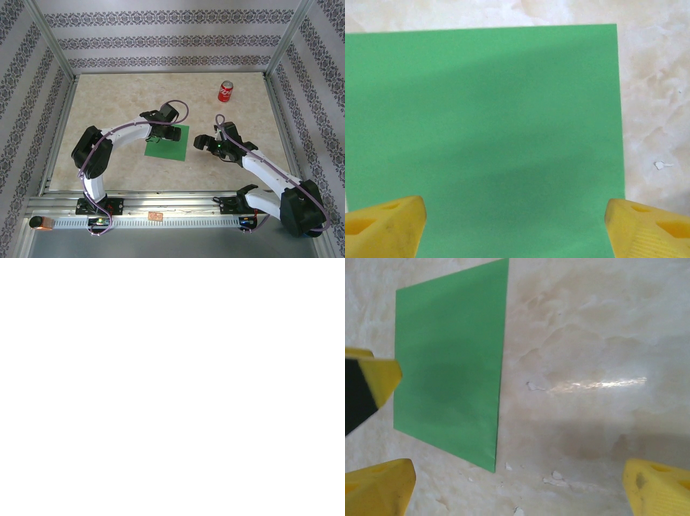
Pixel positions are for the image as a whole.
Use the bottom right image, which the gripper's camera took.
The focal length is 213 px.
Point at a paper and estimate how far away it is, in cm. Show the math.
Position in the image: (450, 360)
Opposite edges: (441, 448), (452, 274)
Size in the image = sqrt((452 - 441)^2 + (448 - 274)^2) = 174 px
Real size ≈ 19.5 cm
Distance = focal length * real size / size in the image = 213 * 19.5 / 174 = 23.9 cm
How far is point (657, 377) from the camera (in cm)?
12.6
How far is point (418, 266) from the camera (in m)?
0.26
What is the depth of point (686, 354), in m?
0.12
